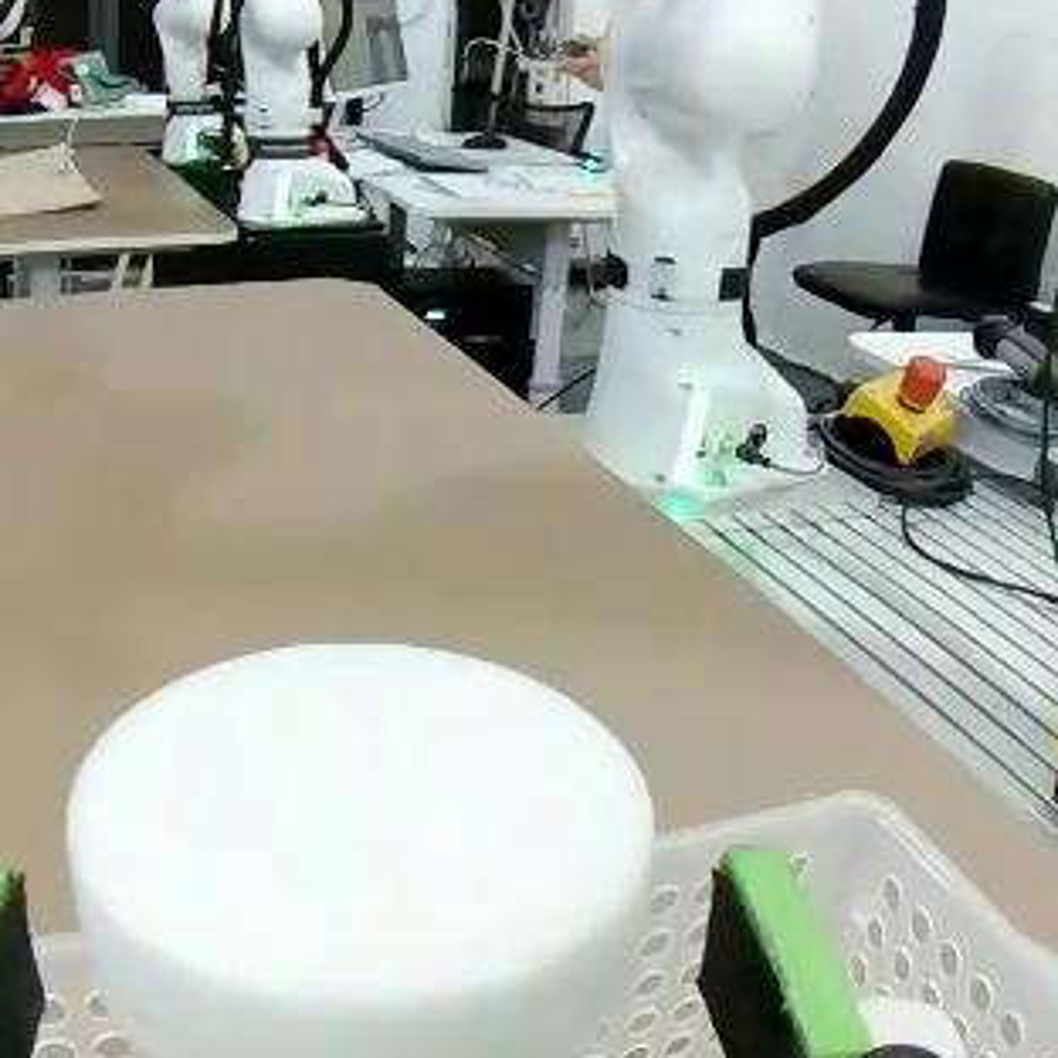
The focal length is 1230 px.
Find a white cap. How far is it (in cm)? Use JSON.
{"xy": [361, 863], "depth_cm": 10.7}
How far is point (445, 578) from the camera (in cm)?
53.4
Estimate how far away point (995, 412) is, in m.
1.025
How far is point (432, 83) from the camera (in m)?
3.142
